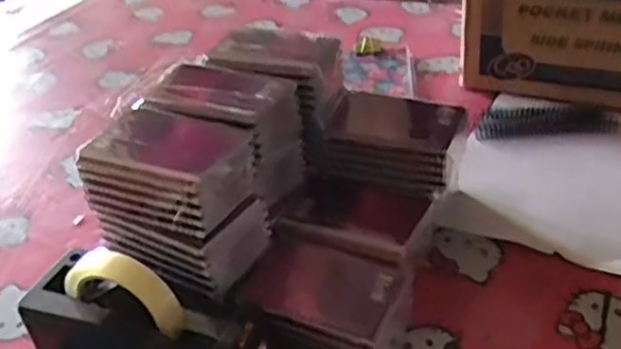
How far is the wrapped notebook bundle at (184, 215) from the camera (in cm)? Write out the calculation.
Edge pixels: (87, 202), (262, 202)
Actual size ≈ 15.7 cm
Size in the image = 262 - 87 = 175 px
Focal length ≈ 670 px
Depth = focal length × actual size / size in the image = 670 × 15.7 / 175 = 60.1 cm
